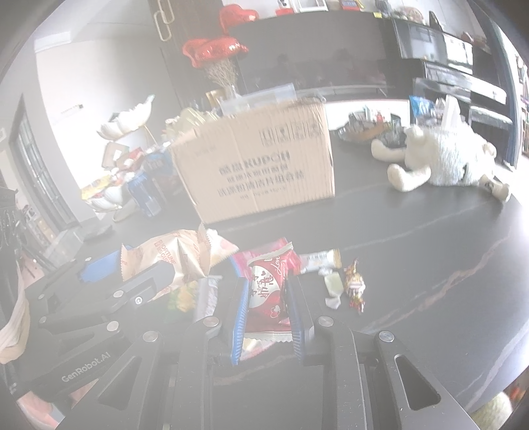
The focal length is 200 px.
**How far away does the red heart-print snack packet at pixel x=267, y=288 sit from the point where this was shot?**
11.4 centimetres

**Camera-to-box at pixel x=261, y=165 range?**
27.6 centimetres

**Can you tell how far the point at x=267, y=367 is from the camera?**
16.3 centimetres

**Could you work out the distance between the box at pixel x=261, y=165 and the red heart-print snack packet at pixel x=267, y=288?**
20.4 centimetres

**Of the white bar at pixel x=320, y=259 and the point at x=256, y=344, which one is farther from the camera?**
the white bar at pixel x=320, y=259

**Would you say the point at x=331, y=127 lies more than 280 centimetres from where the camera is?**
no

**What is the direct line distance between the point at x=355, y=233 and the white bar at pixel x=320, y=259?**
6.9 centimetres

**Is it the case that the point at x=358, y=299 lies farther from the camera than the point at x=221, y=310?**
yes

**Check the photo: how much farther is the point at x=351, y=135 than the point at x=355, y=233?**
19.7 centimetres

